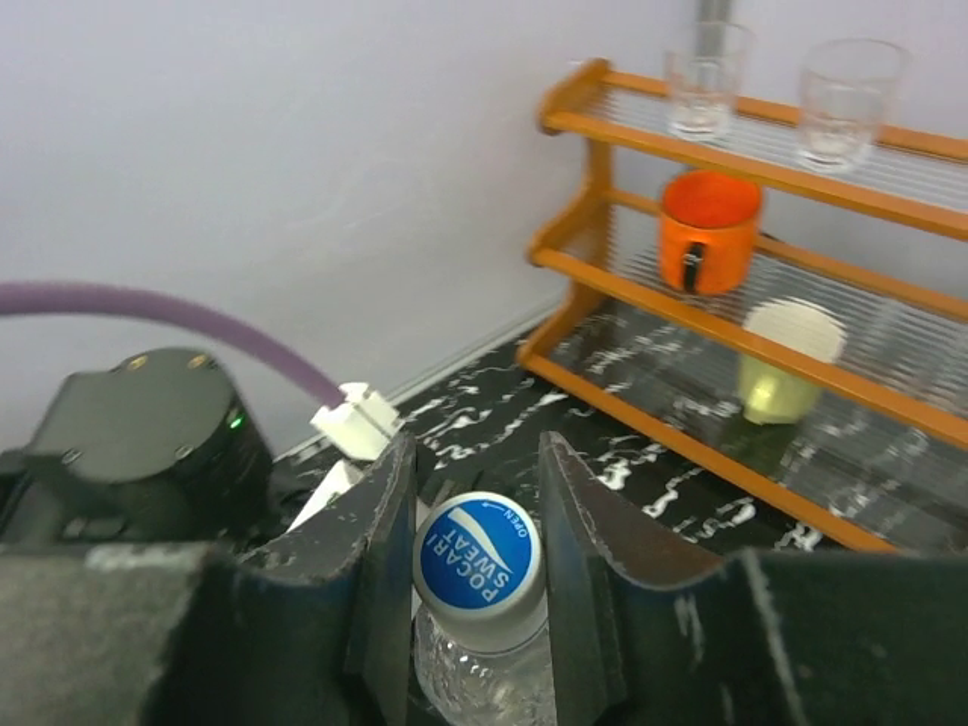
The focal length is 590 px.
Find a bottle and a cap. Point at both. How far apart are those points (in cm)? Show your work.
Bottle: at (481, 646), depth: about 11.4 cm
Cap: at (478, 563), depth: about 10.8 cm
Difference in the image plane: about 1.8 cm
Depth difference = 11.4 - 10.8 = 0.6 cm
Straight-line distance = sqrt(difference in the image plane^2 + depth difference^2) = sqrt(1.8^2 + 0.6^2) = 1.9 cm
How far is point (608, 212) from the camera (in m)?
0.690
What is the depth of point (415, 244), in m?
0.684
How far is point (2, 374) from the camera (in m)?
0.531
